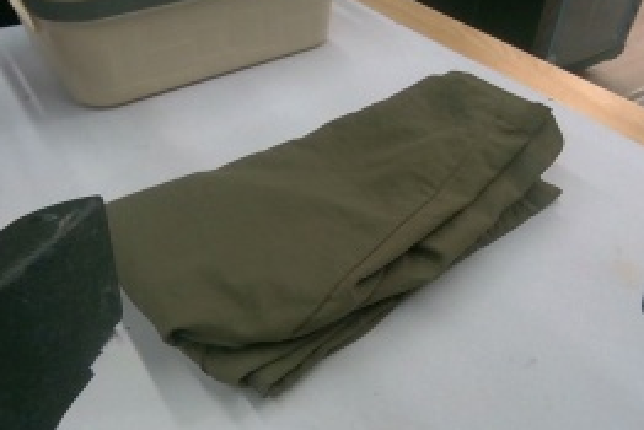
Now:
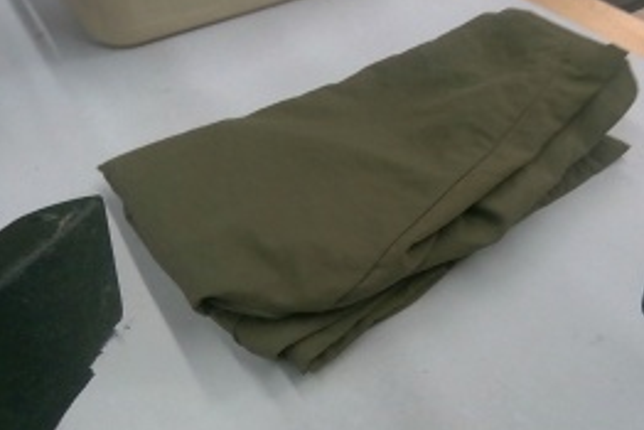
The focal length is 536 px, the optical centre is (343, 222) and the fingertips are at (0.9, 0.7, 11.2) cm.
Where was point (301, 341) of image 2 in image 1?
[261, 368]
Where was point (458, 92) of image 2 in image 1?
[405, 145]
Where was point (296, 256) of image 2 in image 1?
[257, 292]
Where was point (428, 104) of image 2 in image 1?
[380, 156]
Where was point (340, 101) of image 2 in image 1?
[302, 155]
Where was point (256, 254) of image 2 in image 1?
[222, 290]
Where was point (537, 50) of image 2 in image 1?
[474, 107]
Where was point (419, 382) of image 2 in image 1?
[369, 403]
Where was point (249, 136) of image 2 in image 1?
[218, 187]
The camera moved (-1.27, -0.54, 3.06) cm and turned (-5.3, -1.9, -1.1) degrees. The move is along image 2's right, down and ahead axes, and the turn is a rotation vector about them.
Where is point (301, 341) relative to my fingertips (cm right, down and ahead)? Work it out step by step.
Match in image 1: (261, 368)
Lens distortion: small
Corrected for the turn = (261, 368) rotated by (5.3, 1.9, 1.1) degrees = (278, 314)
Disparity in y = 314 - 341 = -27 px
Pixels from centre = 314 - 222 = 92 px
Depth = (focal length · move down - pixels from centre · move ahead) / disparity = (536 · (-0.54) - 92 · 3.06) / (-27) = (-289.44 - 281.52) / (-27) = -570.96 / (-27) = 21.1 cm
Right of the camera = (x - centre x) · depth / focal length = (301 - 343) · 21.1 / 536 = -1.7 cm
Down from the camera = (y - centre y) · depth / focal length = (341 - 222) · 21.1 / 536 = 4.7 cm
Offset = (right, down, depth) - fingertips = (-1.7, 4.7, 21.1) - (0.9, 0.7, 11.2) = (-2.6, 4.0, 9.9) cm
Is that point where the fingertips would close? no
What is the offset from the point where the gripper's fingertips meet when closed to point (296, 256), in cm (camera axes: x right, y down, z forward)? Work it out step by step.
Match in image 1: (257, 292)
Lens distortion: small
Corrected for the turn = (257, 292) rotated by (5.3, 1.9, 1.1) degrees = (275, 240)
Disparity in x = 275 - 296 = -21 px
Pixels from centre = 275 - 343 = -68 px
Depth = (focal length · move right - pixels from centre · move ahead) / disparity = (536 · (-1.27) - (-68) · 3.06) / (-21) = (-680.72 - (-208.08)) / (-21) = -472.64 / (-21) = 22.5 cm
Right of the camera = (x - centre x) · depth / focal length = (296 - 343) · 22.5 / 536 = -2.0 cm
Down from the camera = (y - centre y) · depth / focal length = (256 - 222) · 22.5 / 536 = 1.4 cm
Offset = (right, down, depth) - fingertips = (-2.0, 1.4, 22.5) - (0.9, 0.7, 11.2) = (-2.9, 0.7, 11.3) cm
Is that point where the fingertips would close? no
